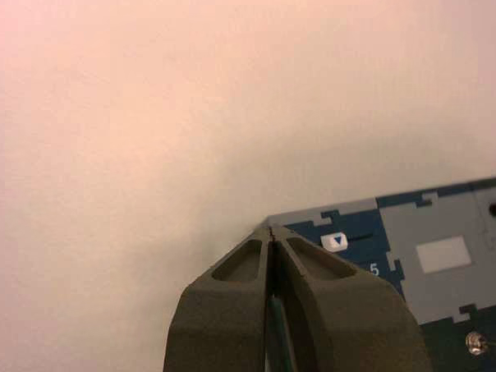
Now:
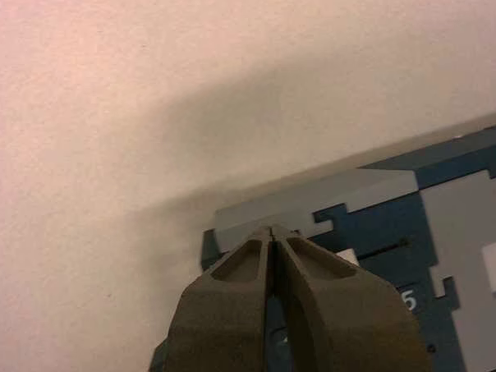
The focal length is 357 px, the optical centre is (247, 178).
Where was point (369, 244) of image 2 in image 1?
[350, 233]
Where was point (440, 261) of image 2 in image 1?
[392, 249]
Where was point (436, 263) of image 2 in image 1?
[389, 250]
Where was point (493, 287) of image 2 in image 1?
[424, 270]
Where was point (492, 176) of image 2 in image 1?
[417, 205]
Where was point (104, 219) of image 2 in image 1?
[179, 230]
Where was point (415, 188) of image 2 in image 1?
[376, 207]
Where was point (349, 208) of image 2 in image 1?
[340, 213]
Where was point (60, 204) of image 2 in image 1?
[152, 217]
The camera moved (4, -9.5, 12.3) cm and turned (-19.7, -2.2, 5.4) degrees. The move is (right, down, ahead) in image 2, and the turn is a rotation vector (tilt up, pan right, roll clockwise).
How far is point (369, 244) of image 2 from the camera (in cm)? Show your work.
Same point in image 1: (350, 233)
Lens distortion: small
Without the rotation = (350, 233) rotated by (19.7, 2.2, -5.4) degrees = (365, 98)
Parallax in y = 98 − 244 = -146 px
Pixels from centre = 98 − 178 = -80 px
Depth = (focal length × move down − pixels from centre × move ahead) / parallax = (357 × (-9.5) − (-80) × 12.3) / (-146) = (-3391.5 − (-984)) / (-146) = -2407.5 / (-146) = 16.5 cm
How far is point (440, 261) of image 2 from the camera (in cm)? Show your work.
Same point in image 1: (392, 249)
Lens distortion: small
Without the rotation = (392, 249) rotated by (19.7, 2.2, -5.4) degrees = (408, 110)
Parallax in y = 110 − 261 = -151 px
Pixels from centre = 110 − 178 = -68 px
Depth = (focal length × move down − pixels from centre × move ahead) / parallax = (357 × (-9.5) − (-68) × 12.3) / (-151) = (-3391.5 − (-836.4)) / (-151) = -2555.1 / (-151) = 16.9 cm
